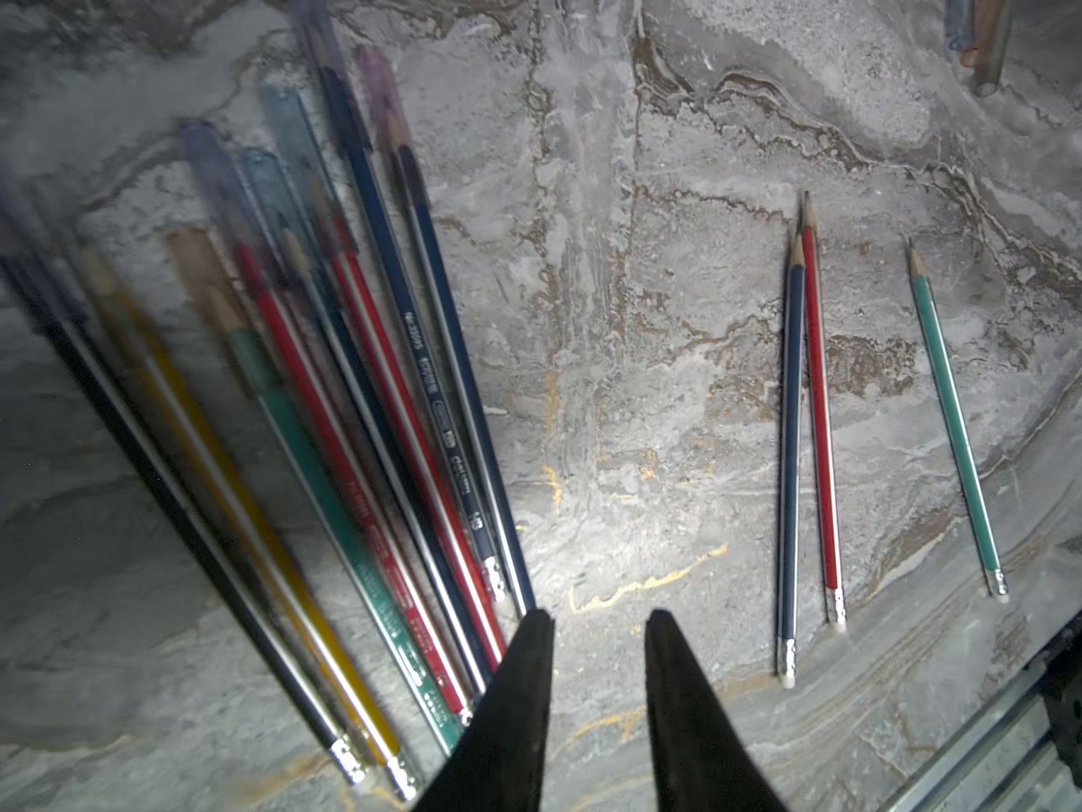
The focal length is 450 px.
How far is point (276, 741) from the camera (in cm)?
13.8
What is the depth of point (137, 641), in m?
0.128
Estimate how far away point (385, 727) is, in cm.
14.7
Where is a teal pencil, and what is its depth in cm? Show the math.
Pixel: (934, 342)
Endpoints: (908, 240), (1000, 600)
Apparent size = √((1000 - 908)² + (600 - 240)²) = 372 px
True size ≈ 18.5 cm
Distance from the camera = focal length × true size / apparent size = 450 × 18.5 / 372 = 22.4 cm
